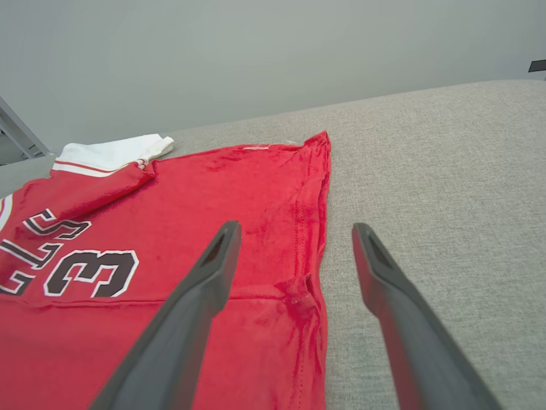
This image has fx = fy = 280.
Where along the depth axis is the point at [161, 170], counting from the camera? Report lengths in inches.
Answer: 12.6in
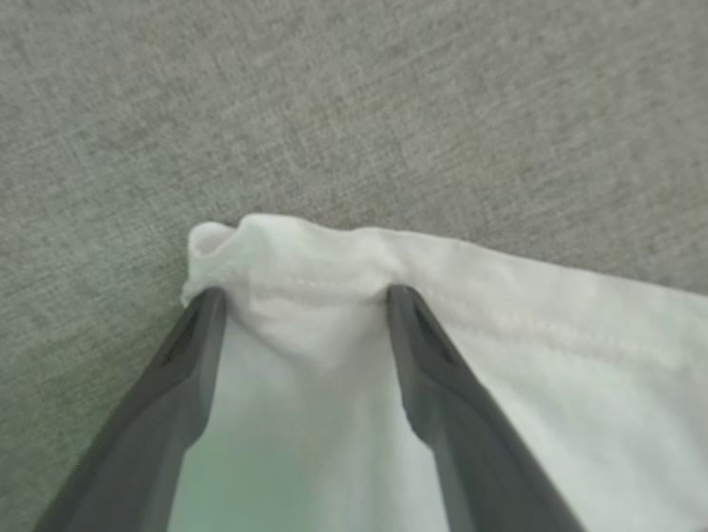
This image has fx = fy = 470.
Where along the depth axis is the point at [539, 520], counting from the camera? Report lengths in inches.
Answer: 2.5in
